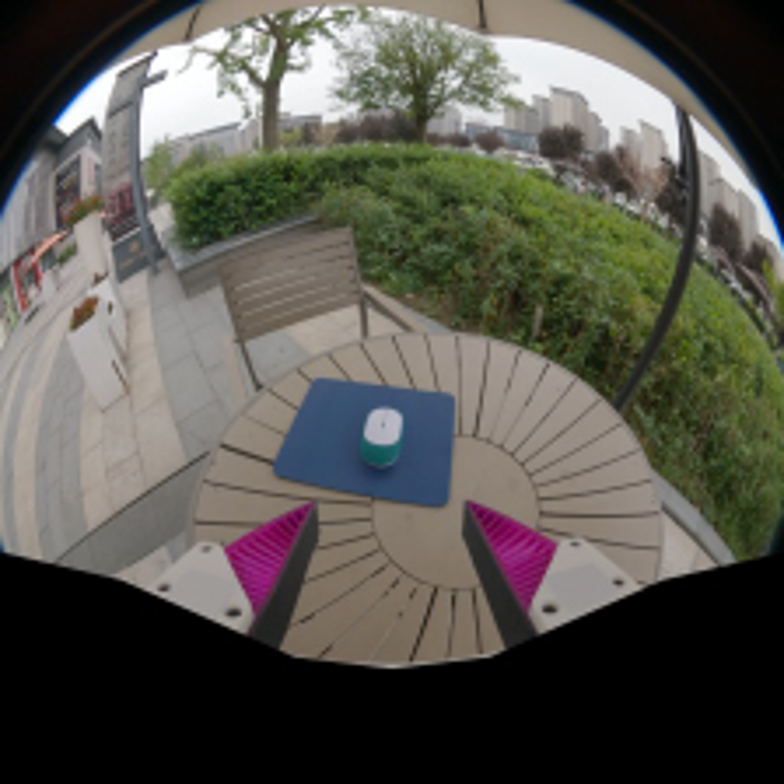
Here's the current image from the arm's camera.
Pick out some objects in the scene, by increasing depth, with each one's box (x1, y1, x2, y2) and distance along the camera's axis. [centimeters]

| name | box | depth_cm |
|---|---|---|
| white and teal mouse | [360, 410, 402, 469] | 41.9 |
| blue mouse pad | [273, 378, 455, 508] | 45.3 |
| brown slatted chair | [217, 228, 424, 388] | 91.8 |

